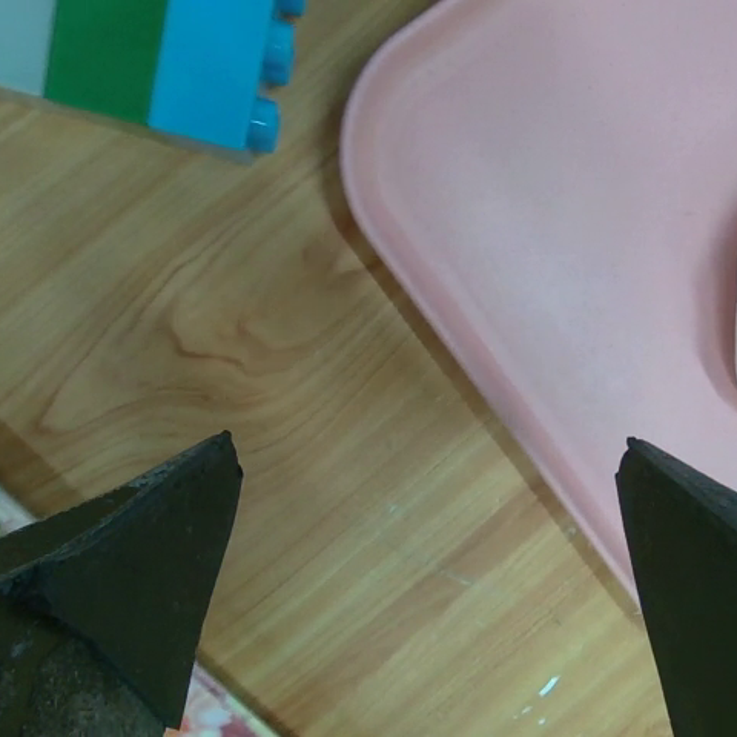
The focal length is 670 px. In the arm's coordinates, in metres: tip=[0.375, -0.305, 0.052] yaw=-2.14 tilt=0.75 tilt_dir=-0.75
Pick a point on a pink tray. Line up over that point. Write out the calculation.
Pink tray: pixel (578, 134)
Where the gripper would land: (405, 415)
Error right in the image ~ 0.046 m
Error up in the image ~ 0.077 m
Image right, in the arm's axes = (cos(yaw), sin(yaw)) = (cos(-2.14), sin(-2.14)) = (-0.539, -0.842)
Image up, in the arm's axes = (-sin(yaw), cos(yaw)) = (0.842, -0.539)
Move = error right * image right + error up * image up = 0.046 * (-0.539, -0.842) + 0.077 * (0.842, -0.539) = (0.040, -0.080) m
Goal = tip + move = (0.375, -0.305) + (0.040, -0.080) = (0.415, -0.385) m
Length of the move = sqrt(0.040**2 + (-0.080)**2) = 0.089 m
Lined up already (within 0.02 m)? 0.089 >= 0.02, so no
